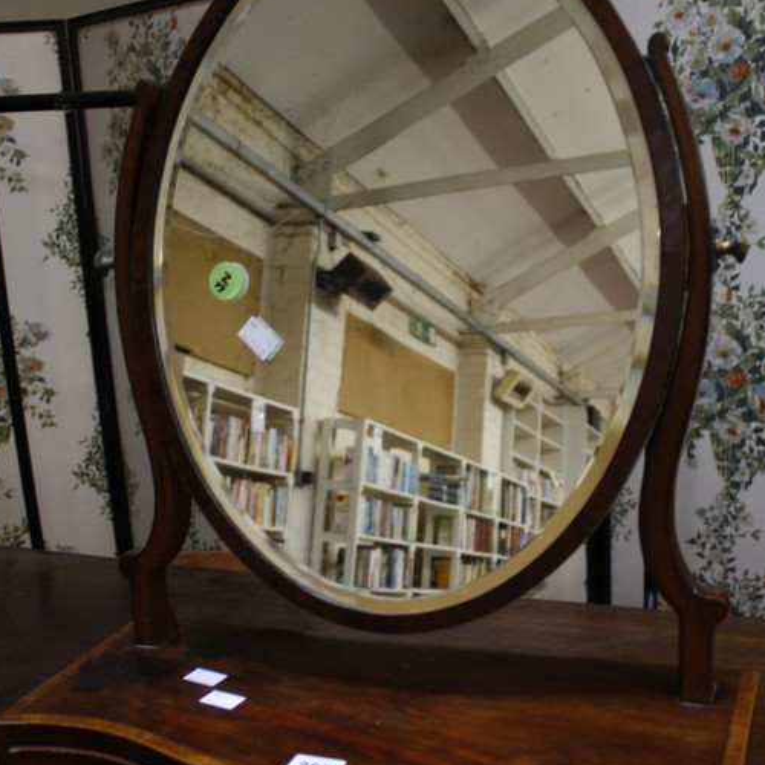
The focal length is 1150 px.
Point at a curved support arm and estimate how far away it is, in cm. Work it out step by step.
Location: (677, 416)
Edge pixels: (663, 35), (681, 701)
Span in pixels = sqrt((681 - 663)^2 + (701 - 35)^2) = 666 px
True span ≈ 38.2 cm
Distance from the camera = focal length * true span / span in pixels = 1150 * 38.2 / 666 = 66.0 cm
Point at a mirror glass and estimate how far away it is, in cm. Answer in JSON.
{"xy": [406, 259], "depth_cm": 70.7}
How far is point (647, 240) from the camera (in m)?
0.640
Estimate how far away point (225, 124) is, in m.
0.752
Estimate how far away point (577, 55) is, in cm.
65.6
